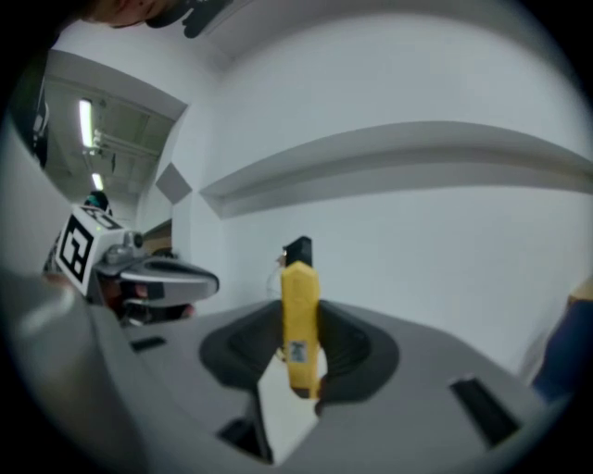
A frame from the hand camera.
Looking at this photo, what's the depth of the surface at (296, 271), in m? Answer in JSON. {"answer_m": 0.11}
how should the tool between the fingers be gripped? by the body, away from the tip
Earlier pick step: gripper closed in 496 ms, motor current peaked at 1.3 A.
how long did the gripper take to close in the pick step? The gripper took 496 ms to close.
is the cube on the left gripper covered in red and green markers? No, the markers on that cube are black and white.
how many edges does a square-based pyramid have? 8 edges
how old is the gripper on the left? can't tell from a photo
